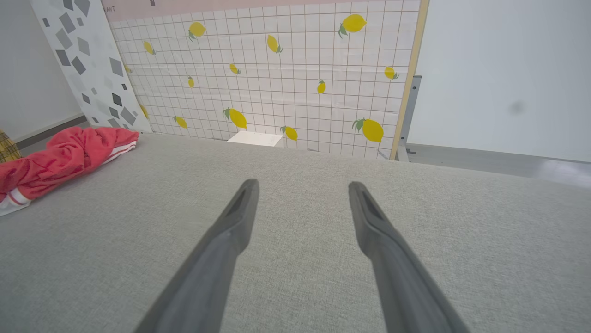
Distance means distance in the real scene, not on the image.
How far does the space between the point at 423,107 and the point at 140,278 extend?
1.076 m

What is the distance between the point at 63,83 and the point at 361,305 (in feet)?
7.587

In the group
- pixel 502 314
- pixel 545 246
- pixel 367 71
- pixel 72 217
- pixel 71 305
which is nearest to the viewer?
pixel 502 314

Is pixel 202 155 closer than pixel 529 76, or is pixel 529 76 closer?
pixel 202 155

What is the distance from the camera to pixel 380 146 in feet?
3.003

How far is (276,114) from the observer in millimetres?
981

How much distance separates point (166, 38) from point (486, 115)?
1358mm

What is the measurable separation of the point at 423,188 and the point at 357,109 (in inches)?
22.91

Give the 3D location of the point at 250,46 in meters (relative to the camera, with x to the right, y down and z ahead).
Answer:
(-0.172, -0.450, 0.854)

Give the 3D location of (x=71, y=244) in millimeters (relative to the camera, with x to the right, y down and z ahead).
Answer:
(-274, 97, 265)

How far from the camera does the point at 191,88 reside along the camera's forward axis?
3.390 ft

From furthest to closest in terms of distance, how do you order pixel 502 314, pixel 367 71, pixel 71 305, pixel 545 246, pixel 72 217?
1. pixel 367 71
2. pixel 72 217
3. pixel 545 246
4. pixel 71 305
5. pixel 502 314

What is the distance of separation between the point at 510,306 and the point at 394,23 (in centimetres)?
75.8

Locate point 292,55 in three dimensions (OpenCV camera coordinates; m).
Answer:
(-0.013, -0.401, 0.828)

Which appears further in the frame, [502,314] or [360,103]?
[360,103]

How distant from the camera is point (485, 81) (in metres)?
0.845

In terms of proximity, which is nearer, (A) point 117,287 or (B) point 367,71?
(A) point 117,287

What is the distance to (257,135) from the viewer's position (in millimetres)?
1037

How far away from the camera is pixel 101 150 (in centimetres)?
41.0

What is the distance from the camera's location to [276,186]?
0.343 m

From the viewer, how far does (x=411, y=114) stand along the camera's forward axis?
97.2 centimetres

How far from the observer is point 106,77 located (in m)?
1.150

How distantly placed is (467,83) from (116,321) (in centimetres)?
116.0
